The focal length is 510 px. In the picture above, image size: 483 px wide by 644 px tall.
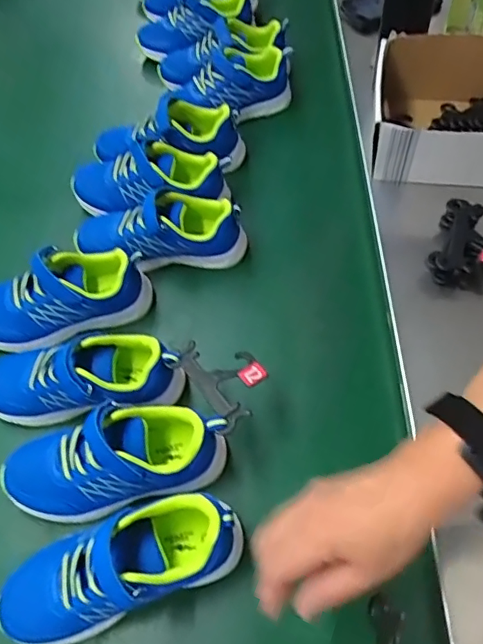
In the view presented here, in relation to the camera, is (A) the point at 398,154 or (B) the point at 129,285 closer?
(B) the point at 129,285

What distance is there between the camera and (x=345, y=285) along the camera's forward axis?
646 millimetres

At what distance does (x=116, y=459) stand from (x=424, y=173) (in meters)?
0.494

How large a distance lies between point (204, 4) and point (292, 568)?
0.876 m

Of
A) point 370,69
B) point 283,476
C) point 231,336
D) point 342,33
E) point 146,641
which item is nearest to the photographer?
point 146,641

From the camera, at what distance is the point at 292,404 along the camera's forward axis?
0.572 meters

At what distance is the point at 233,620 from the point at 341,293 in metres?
0.377

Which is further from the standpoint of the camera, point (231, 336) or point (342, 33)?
point (342, 33)

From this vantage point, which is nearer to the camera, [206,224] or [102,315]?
[102,315]

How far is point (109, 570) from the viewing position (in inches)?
15.02

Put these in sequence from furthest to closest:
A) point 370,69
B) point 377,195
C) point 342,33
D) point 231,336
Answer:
point 342,33, point 370,69, point 377,195, point 231,336

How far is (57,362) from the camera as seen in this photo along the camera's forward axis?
0.488 m

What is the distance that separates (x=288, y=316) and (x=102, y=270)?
22.5 cm

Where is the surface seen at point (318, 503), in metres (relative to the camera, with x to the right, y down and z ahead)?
(0.049, 0.115, 0.325)

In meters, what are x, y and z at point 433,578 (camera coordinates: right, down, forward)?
(0.159, 0.212, 0.423)

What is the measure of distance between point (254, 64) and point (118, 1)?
0.465 m

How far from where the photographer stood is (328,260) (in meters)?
0.668

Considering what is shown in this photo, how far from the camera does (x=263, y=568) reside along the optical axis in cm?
32.4

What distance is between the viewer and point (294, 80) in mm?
820

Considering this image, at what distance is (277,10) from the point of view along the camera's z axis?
1.002m

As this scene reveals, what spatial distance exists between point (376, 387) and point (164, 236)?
0.980 feet

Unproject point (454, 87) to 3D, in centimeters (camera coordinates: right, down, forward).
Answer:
(30.6, -33.7, 73.7)

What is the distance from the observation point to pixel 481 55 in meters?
0.686
